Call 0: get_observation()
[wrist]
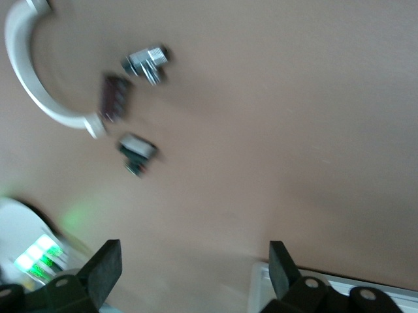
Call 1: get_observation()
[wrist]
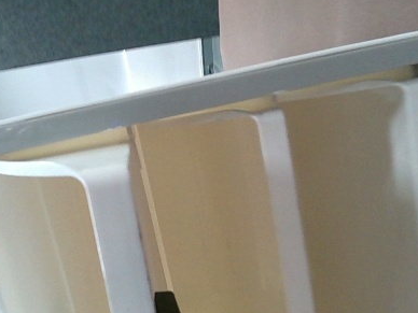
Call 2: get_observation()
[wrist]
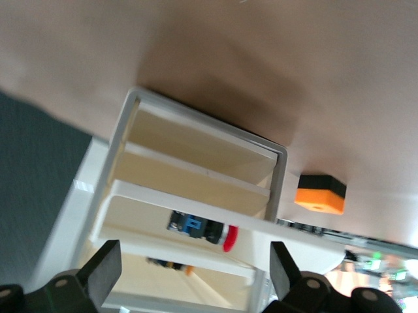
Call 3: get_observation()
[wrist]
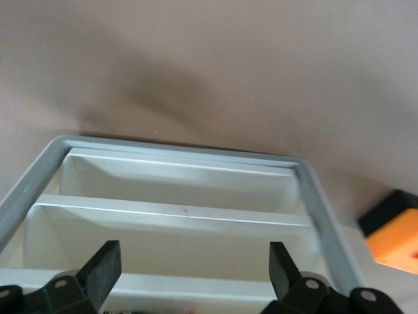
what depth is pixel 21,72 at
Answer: 24.3 cm.
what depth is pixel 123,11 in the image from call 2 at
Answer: 24.1 cm.
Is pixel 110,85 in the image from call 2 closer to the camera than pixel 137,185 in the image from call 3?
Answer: No.
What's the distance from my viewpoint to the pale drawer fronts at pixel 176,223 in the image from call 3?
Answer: 23.1 cm.
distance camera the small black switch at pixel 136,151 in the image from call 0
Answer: 36.6 cm.
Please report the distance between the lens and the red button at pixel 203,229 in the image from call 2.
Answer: 29.3 cm.
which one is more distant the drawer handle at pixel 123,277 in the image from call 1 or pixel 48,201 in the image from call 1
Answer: Pixel 48,201 in the image from call 1.
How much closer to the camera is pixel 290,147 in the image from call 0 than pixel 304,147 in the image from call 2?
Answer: 9.1 cm.
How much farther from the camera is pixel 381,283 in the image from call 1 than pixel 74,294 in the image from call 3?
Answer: 16.2 cm.
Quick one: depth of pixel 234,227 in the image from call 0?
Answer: 42.9 cm.
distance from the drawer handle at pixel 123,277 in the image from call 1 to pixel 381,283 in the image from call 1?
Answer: 19.2 cm.
